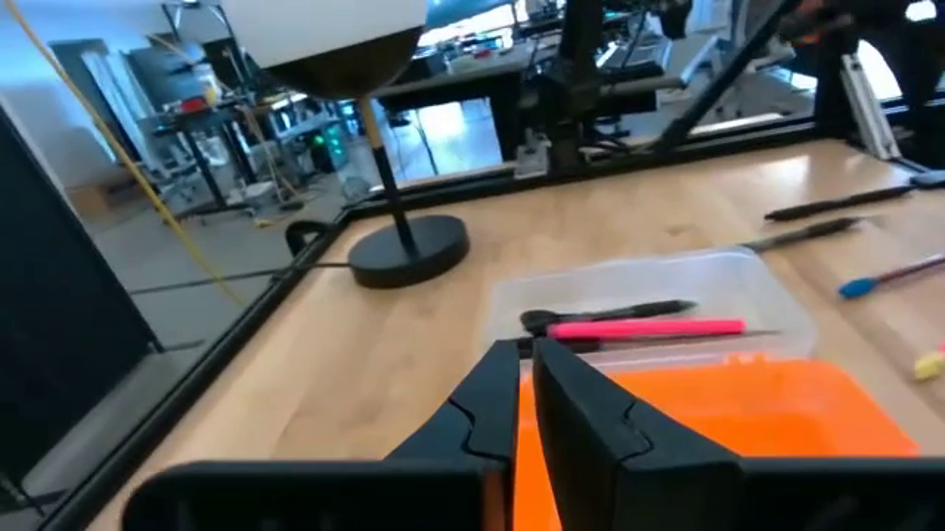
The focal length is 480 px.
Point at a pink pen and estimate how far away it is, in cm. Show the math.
Position in the image: (628, 329)
Endpoints: (548, 328), (744, 328)
Size in the image = 744 - 548 = 196 px
Actual size: about 14.0 cm
Distance = focal length * actual size / size in the image = 480 * 14.0 / 196 = 34.3 cm
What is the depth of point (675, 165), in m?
0.688
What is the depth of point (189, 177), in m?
4.411
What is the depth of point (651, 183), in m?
0.648
